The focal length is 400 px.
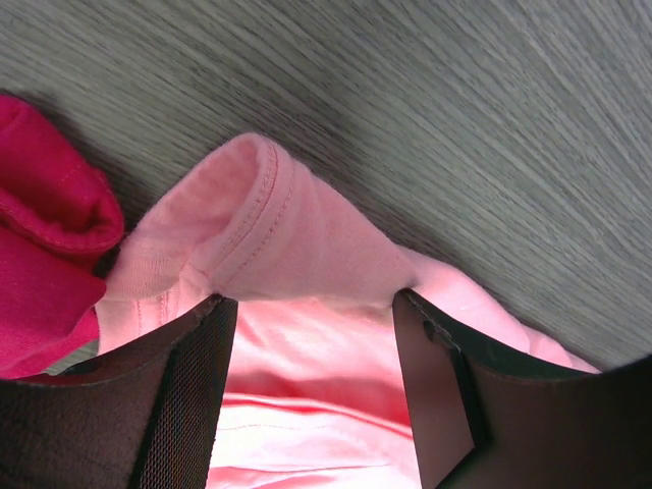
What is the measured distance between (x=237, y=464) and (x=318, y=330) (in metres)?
0.09

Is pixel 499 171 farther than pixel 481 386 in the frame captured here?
Yes

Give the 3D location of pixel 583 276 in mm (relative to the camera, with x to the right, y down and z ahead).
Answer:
(120, 14, 185)

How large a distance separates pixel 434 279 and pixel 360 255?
0.112 ft

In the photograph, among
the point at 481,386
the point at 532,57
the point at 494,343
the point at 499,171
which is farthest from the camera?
the point at 499,171

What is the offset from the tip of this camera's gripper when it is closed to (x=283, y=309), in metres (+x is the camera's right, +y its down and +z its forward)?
(-0.013, 0.006, 0.007)

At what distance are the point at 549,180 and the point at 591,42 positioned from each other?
47 mm

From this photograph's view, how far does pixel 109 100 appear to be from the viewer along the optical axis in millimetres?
108

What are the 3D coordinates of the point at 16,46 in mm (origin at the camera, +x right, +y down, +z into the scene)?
(-76, -49, 97)

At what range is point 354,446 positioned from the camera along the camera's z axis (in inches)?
8.35

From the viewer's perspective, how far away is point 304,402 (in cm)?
18.3

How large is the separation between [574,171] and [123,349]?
6.29 inches

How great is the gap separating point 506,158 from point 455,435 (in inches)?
3.86

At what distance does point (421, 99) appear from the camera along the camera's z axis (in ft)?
0.41

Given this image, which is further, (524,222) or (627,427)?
(524,222)

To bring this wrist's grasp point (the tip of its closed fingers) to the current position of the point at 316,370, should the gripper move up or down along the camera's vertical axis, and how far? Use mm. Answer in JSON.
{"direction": "down", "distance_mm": 37}

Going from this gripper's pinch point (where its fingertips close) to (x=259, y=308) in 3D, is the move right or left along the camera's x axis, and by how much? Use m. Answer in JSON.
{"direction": "left", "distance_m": 0.023}

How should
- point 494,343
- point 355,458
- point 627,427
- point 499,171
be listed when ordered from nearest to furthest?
point 627,427 → point 494,343 → point 499,171 → point 355,458

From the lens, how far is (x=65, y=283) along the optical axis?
0.10m

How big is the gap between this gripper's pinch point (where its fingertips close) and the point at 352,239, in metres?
0.03

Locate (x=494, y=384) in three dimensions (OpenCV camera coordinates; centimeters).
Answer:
(2.8, 2.3, 6.6)

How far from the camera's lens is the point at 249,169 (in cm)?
11.8

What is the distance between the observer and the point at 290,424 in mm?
191

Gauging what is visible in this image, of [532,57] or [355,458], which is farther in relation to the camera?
[355,458]

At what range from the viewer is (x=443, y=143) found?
0.13 metres

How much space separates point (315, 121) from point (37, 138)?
0.07 metres

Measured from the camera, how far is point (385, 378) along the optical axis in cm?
19.4
